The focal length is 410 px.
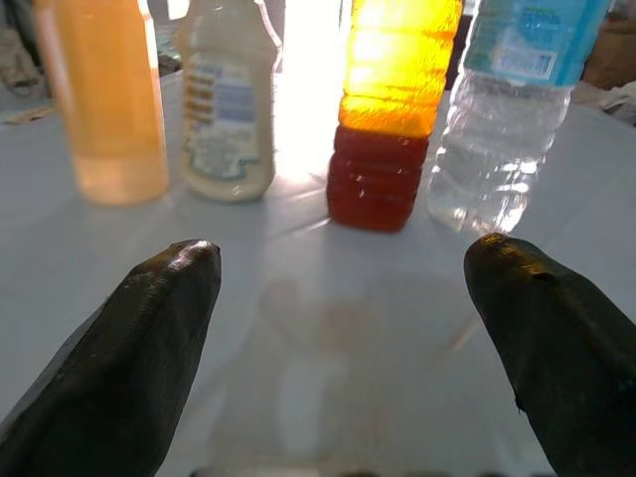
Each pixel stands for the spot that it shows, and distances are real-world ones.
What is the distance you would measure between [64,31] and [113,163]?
0.229 ft

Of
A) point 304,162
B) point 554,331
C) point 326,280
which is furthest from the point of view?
point 304,162

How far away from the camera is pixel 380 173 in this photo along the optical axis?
0.237 metres

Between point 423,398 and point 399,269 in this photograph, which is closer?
point 423,398

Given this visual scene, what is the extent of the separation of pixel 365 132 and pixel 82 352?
200 mm

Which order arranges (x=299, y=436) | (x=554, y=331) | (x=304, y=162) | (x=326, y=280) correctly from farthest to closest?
1. (x=304, y=162)
2. (x=326, y=280)
3. (x=299, y=436)
4. (x=554, y=331)

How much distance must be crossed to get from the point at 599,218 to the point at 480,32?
0.168 m

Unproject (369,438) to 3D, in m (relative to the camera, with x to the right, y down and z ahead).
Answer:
(0.016, 0.067, 0.136)

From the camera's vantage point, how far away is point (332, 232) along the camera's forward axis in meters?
0.250

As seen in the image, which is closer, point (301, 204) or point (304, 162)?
point (301, 204)

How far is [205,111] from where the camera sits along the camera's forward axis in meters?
0.240

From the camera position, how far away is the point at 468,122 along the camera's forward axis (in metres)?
0.250

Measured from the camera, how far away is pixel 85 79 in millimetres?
212

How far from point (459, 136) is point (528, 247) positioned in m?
0.184

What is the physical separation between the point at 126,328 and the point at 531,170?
24.4 centimetres

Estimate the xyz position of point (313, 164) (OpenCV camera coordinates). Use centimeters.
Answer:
(-0.6, -6.1, 33.6)

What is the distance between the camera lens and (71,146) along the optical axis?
24.1 cm

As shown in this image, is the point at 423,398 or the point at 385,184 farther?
the point at 385,184

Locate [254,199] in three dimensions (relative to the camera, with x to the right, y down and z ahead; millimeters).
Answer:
(-44, -26, 271)

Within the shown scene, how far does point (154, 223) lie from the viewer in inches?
9.44

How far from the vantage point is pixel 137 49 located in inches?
8.41

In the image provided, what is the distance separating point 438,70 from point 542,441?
0.184 m

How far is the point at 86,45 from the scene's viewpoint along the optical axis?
0.203m
